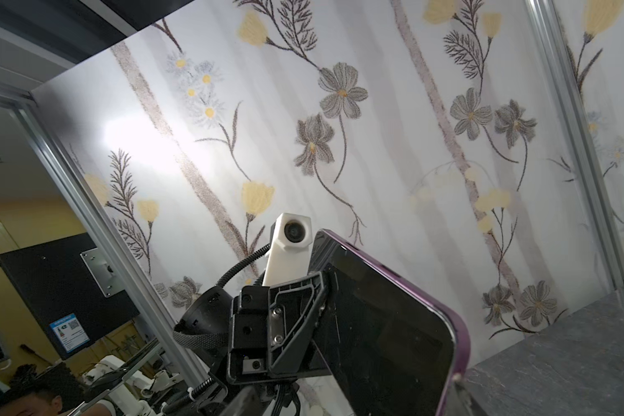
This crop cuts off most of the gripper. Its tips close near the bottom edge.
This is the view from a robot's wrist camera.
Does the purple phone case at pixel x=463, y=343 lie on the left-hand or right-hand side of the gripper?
right
